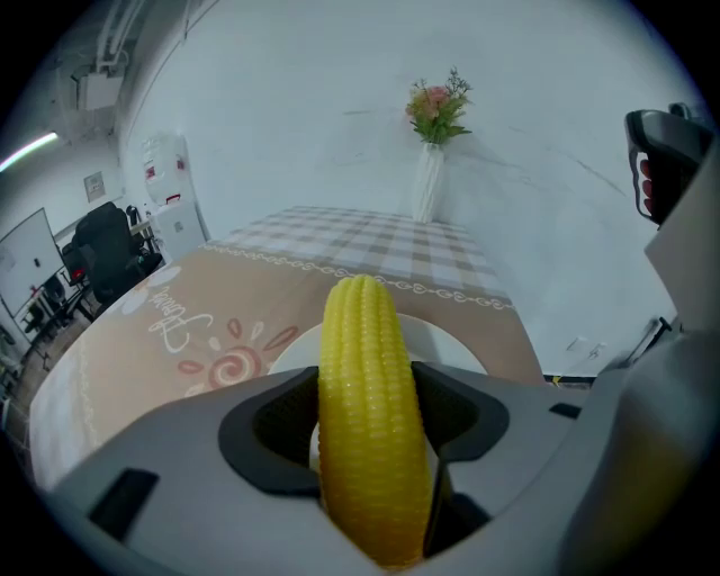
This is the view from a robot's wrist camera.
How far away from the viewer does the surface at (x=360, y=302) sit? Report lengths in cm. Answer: 9.7 centimetres from the camera.
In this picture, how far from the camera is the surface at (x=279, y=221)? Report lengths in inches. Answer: 17.2 inches, roughly.
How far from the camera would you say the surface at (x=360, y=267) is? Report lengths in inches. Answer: Depth: 9.7 inches.
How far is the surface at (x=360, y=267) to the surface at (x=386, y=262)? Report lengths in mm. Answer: ~42 millimetres
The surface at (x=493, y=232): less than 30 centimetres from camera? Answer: no
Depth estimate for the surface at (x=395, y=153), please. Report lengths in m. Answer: Looks like 0.416 metres.
